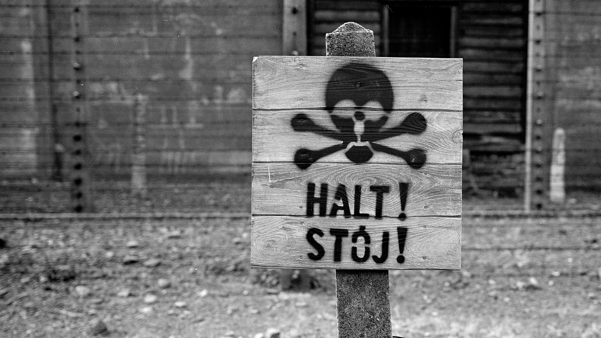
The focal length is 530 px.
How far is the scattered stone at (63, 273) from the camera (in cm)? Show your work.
Opposite edges: (46, 274), (75, 271)
True size ~ 18.7 cm
Apparent size = sqrt((75 - 46)**2 + (274 - 271)**2) = 29 px
Depth = focal length * true size / apparent size = 530 * 18.7 / 29 = 341.8 cm
